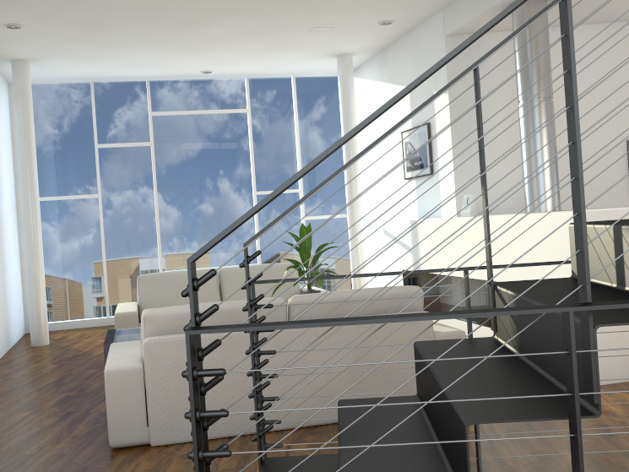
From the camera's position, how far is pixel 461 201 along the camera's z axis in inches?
222

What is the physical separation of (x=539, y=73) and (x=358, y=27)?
1.74 meters

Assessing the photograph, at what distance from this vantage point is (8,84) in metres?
7.09

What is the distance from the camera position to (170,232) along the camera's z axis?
7.53 m

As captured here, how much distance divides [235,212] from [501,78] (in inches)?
125

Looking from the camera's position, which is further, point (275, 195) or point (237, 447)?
point (237, 447)

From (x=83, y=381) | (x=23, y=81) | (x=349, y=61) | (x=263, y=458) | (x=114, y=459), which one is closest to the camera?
(x=263, y=458)

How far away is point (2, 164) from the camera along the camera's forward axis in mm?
6408

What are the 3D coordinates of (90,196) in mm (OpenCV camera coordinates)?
(-2202, -391, 7302)

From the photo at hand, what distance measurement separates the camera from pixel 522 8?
4757 millimetres

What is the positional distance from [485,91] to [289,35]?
1.64 metres

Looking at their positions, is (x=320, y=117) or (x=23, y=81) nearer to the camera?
(x=23, y=81)

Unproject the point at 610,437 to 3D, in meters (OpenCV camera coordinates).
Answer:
(1.11, 0.76, 2.86)

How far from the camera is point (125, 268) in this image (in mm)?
7417

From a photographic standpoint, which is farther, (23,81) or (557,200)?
(23,81)

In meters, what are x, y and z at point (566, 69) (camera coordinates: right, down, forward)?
(0.47, -0.31, 1.41)

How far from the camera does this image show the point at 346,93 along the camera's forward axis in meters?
6.89

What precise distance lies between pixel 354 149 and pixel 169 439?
4.25 metres

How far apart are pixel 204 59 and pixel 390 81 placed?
1683 millimetres

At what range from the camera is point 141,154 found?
293 inches

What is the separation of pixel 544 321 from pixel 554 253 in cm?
225

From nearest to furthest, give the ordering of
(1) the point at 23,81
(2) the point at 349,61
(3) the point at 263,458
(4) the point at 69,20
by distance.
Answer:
1. (3) the point at 263,458
2. (4) the point at 69,20
3. (1) the point at 23,81
4. (2) the point at 349,61

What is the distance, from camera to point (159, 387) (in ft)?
10.2
